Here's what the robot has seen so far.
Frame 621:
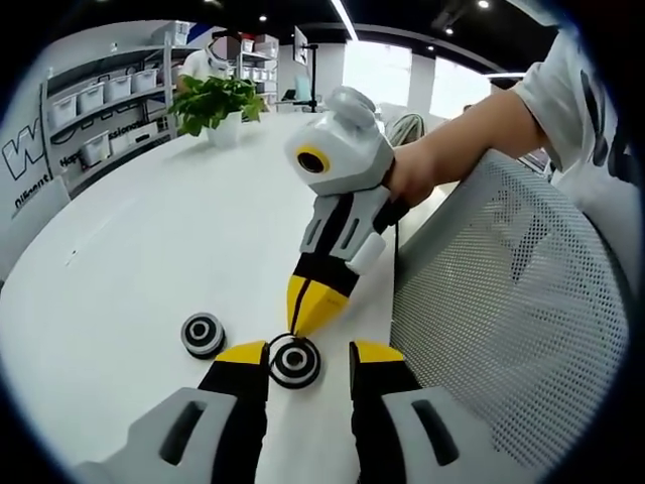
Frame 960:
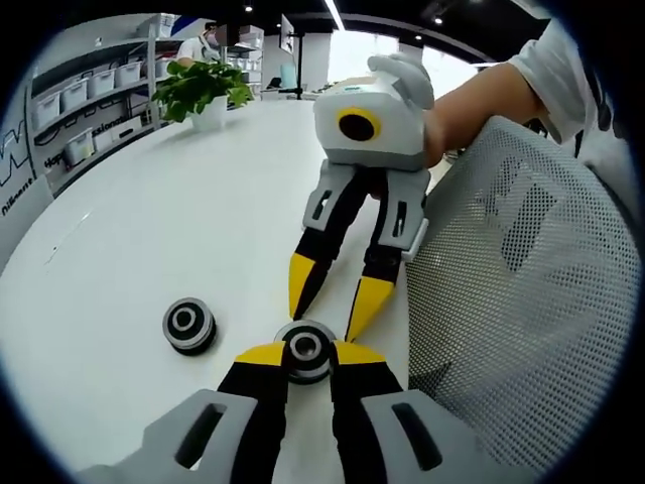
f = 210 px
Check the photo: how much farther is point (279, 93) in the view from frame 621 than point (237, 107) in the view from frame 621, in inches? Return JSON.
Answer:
{"result_in": 143.8}
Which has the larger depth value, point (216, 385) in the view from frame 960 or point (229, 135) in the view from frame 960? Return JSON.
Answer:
{"result": "point (229, 135) in the view from frame 960"}
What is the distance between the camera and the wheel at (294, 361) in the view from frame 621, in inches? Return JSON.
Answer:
{"result_in": 5.8}
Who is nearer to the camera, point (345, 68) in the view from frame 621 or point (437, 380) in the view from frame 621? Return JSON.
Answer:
{"result": "point (437, 380) in the view from frame 621"}
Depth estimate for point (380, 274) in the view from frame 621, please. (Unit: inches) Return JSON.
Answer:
{"result_in": 9.8}
